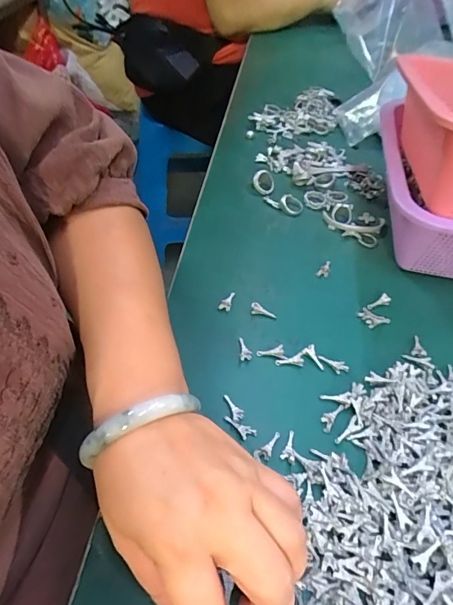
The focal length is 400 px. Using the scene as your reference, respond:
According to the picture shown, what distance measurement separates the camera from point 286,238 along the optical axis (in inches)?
15.86

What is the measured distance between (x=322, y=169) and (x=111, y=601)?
446 mm

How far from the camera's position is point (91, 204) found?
0.270 metres

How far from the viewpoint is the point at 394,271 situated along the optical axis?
37.9 centimetres

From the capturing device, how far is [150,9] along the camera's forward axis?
82.3 centimetres

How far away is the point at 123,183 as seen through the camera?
28.9cm

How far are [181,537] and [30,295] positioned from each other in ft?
0.436

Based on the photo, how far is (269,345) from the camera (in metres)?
0.316

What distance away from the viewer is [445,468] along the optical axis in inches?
9.71

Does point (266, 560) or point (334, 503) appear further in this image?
point (334, 503)

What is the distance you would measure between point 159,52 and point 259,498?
892 mm

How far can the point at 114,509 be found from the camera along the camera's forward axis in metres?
0.183

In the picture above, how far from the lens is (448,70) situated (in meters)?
0.387

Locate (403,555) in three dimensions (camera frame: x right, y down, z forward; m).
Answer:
(0.099, 0.141, 0.223)

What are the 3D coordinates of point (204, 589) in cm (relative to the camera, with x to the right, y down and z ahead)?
(-0.9, 11.9, 16.6)

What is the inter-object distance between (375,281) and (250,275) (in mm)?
114

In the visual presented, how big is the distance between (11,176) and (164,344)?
11.8 cm

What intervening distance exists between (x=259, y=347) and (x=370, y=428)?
9.7cm

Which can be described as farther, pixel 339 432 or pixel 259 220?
pixel 259 220

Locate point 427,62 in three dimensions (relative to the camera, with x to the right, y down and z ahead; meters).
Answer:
(0.191, -0.228, 0.381)

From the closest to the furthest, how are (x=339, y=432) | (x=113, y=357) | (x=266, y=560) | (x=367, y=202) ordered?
(x=266, y=560), (x=113, y=357), (x=339, y=432), (x=367, y=202)

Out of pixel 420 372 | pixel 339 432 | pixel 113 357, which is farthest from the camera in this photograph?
pixel 420 372

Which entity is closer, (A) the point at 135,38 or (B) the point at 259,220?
(B) the point at 259,220
